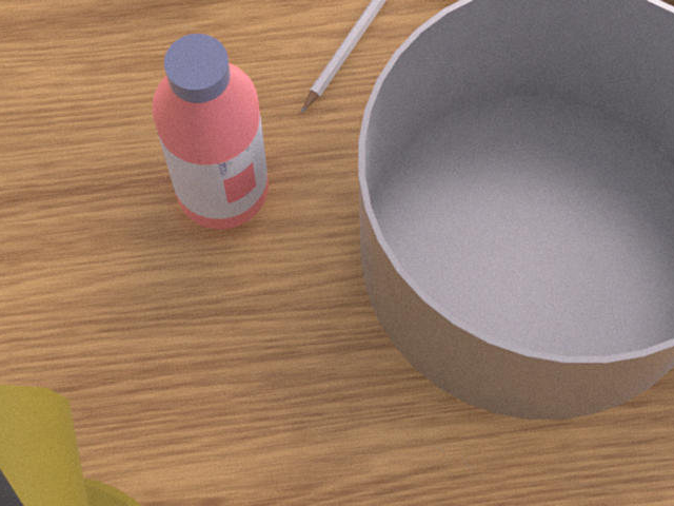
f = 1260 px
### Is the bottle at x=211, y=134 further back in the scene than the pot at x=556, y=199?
no

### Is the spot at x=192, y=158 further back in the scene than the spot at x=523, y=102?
no

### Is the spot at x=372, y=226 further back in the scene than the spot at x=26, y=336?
no

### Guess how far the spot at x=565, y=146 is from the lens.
about 72.1 cm

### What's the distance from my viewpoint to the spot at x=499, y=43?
about 67.7 cm

